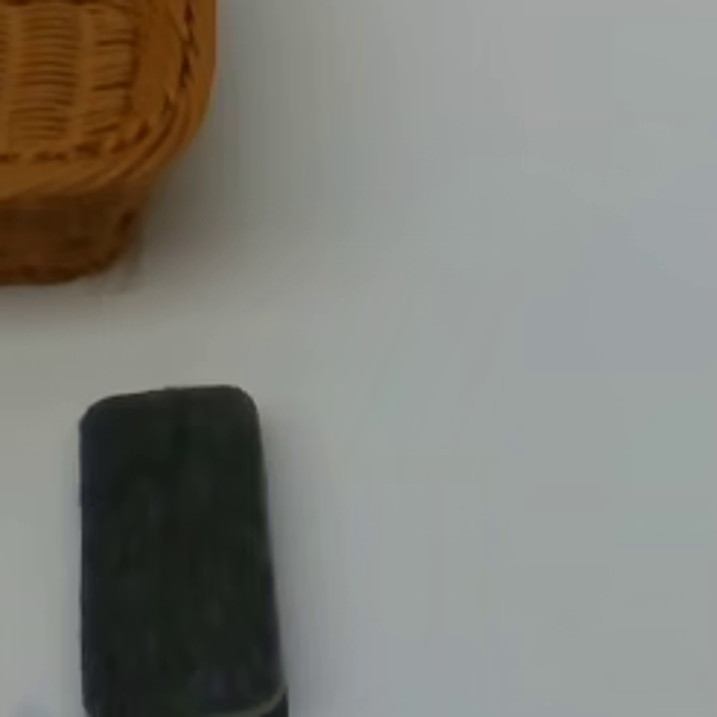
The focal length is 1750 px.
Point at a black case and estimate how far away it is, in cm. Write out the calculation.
Pixel: (182, 663)
Edge pixels: (82, 582), (270, 563)
Size in the image = √((270 − 82)² + (582 − 563)²) = 189 px
True size ≈ 4.8 cm
Distance = focal length × true size / size in the image = 1750 × 4.8 / 189 = 44.4 cm
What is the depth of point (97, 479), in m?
0.469
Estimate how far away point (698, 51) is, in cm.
60.8
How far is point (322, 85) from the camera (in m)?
0.605
